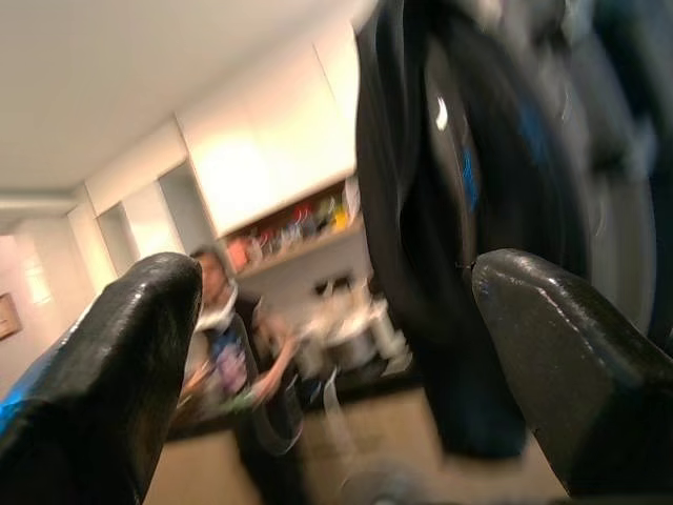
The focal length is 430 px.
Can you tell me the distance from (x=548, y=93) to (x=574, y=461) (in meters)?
0.29

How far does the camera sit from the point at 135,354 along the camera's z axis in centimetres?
6.4

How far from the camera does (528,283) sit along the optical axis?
0.261 ft

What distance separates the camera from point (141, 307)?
0.227 feet

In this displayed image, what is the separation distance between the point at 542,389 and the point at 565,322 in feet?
0.05

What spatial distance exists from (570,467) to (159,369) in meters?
0.07

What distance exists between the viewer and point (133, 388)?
0.06 meters

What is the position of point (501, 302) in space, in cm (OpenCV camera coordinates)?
(3.4, 1.1, 8.7)

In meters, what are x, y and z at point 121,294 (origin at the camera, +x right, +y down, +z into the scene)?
(-0.037, 0.008, 0.072)

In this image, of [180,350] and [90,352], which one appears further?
[180,350]

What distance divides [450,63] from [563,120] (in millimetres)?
89

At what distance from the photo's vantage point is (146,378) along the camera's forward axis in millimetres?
65

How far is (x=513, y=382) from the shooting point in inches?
3.39

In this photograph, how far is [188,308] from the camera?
0.09m

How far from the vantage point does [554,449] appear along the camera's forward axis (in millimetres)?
73

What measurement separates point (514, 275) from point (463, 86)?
0.26m

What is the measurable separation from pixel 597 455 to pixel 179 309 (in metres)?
0.07

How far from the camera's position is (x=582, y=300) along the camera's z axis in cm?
7.1

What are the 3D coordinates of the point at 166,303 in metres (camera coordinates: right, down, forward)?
(-0.030, 0.010, 0.076)
